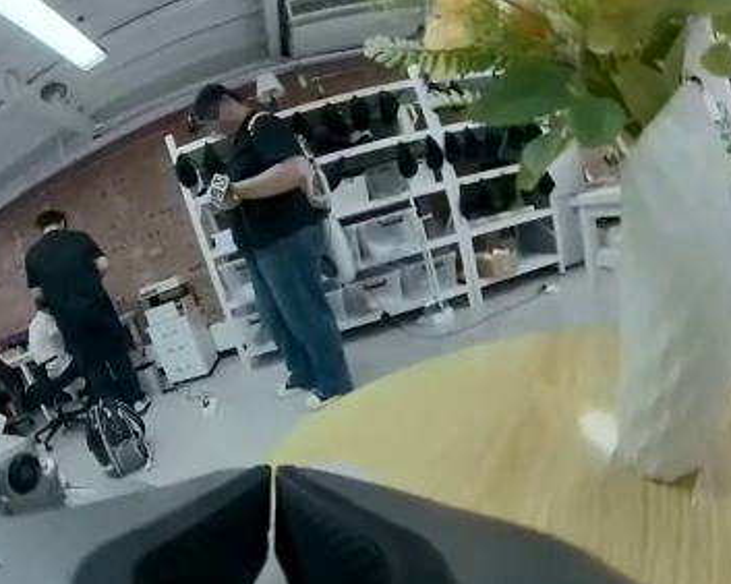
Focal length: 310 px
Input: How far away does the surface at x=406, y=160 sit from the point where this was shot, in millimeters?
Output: ~2326 mm.
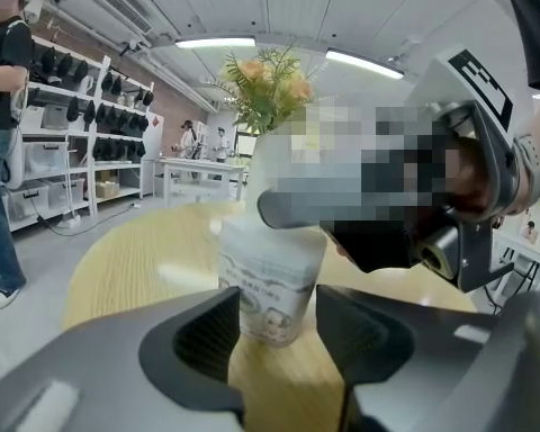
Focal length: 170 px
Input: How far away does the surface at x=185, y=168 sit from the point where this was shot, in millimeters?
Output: ~1288 mm.
